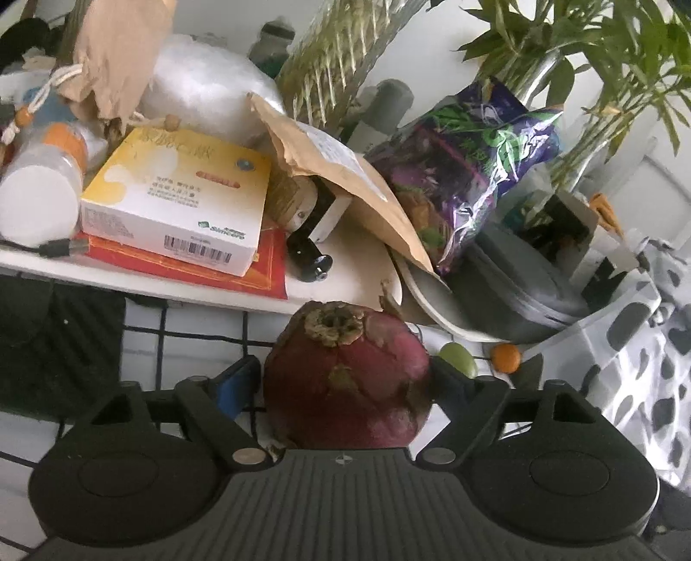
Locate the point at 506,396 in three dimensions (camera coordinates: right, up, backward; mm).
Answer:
(49, -33, -84)

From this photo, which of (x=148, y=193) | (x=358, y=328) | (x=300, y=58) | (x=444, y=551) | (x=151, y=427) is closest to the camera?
(x=444, y=551)

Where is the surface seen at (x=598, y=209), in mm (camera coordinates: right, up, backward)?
(570, 174, -537)

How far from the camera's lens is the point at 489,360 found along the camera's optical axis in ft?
0.938

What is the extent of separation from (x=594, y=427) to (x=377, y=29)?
30.0cm

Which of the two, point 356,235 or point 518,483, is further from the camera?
point 356,235

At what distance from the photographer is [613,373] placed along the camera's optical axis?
0.770ft

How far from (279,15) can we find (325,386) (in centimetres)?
75.9

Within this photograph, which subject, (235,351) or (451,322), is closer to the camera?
(235,351)

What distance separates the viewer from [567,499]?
3.9 cm

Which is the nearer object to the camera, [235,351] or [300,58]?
[235,351]

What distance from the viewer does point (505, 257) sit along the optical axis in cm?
26.7

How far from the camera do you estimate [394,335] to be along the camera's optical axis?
0.397ft

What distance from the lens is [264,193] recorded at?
0.199 metres

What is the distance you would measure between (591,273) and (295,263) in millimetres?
450

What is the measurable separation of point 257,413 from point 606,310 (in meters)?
0.372

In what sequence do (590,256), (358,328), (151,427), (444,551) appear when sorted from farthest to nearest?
(590,256), (358,328), (151,427), (444,551)

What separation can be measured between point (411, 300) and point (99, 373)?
0.233m

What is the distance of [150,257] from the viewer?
15.0 centimetres

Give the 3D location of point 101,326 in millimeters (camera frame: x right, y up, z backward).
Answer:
(-113, -18, -118)

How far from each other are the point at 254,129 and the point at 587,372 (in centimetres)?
37.8

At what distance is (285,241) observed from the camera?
0.740ft

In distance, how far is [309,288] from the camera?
21.3 centimetres
